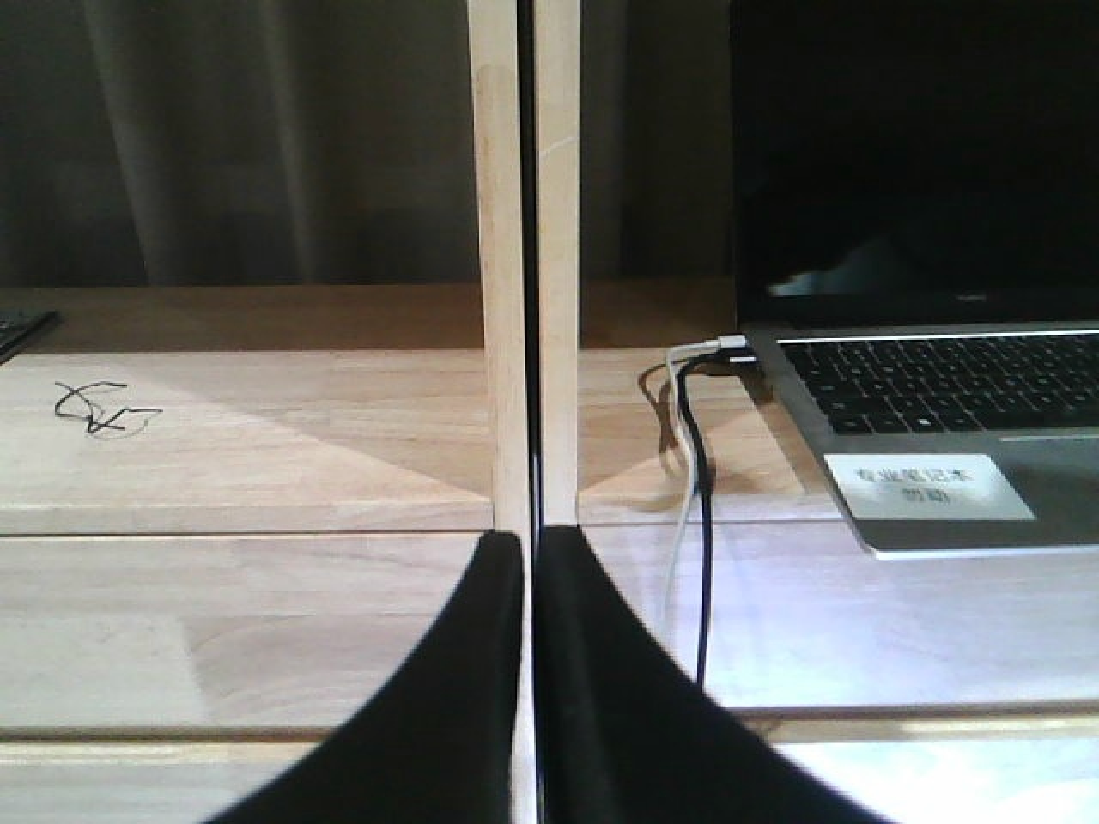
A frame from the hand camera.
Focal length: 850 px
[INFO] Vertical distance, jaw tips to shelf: 6 inches
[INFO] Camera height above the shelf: 10 inches
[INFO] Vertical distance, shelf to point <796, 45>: 7 inches
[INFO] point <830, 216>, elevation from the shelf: 3 inches
